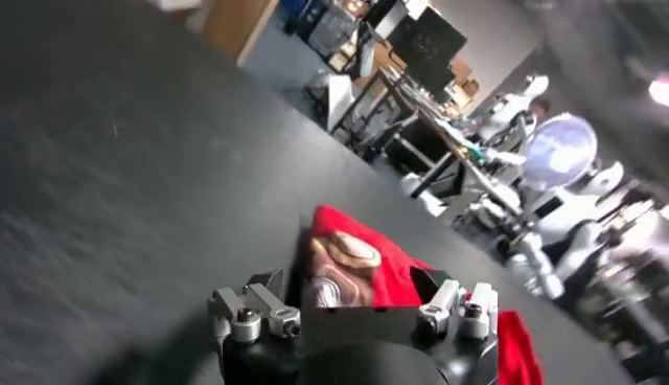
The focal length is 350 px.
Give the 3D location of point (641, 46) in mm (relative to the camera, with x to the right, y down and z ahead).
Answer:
(4800, -2306, 5347)

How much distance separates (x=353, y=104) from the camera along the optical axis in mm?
3162

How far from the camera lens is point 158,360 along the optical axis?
159 millimetres

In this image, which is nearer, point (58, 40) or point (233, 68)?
point (58, 40)

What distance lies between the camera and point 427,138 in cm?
394.4

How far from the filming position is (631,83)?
5.521 metres

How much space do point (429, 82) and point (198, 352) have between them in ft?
6.853

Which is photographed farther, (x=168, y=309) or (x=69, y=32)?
(x=69, y=32)

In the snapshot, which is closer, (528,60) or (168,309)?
(168,309)

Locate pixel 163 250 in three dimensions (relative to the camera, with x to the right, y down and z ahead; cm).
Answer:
(-10.1, 3.3, 20.1)

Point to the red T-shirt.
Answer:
(392, 276)

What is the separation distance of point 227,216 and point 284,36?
5.340 m

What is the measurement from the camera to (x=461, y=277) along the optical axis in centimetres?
49.7

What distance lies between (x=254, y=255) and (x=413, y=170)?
3919mm

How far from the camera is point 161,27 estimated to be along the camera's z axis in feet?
1.365

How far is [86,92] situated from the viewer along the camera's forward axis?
0.251 m

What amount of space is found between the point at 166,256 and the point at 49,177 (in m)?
0.075

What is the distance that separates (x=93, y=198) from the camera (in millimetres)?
194
